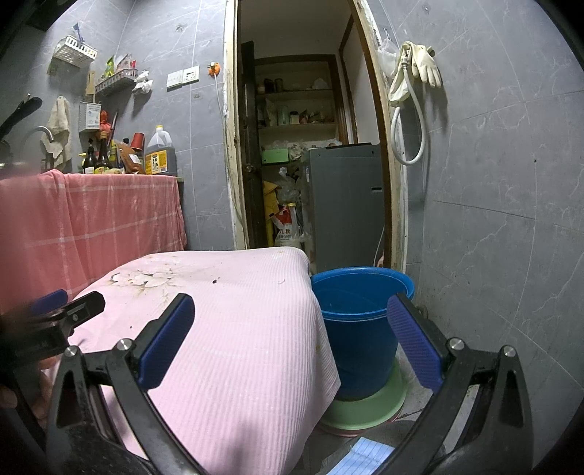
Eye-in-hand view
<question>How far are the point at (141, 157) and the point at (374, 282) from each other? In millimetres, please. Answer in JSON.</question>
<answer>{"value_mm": 1075}</answer>
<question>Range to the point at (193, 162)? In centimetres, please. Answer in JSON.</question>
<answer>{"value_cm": 87.7}</answer>
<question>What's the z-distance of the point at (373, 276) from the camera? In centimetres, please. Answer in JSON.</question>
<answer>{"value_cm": 56.3}</answer>
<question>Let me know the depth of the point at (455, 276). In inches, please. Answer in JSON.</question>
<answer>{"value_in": 26.0}</answer>
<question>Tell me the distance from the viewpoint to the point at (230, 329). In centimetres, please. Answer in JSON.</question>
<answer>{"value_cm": 22.3}</answer>
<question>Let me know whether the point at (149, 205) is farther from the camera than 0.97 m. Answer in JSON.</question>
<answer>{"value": false}</answer>
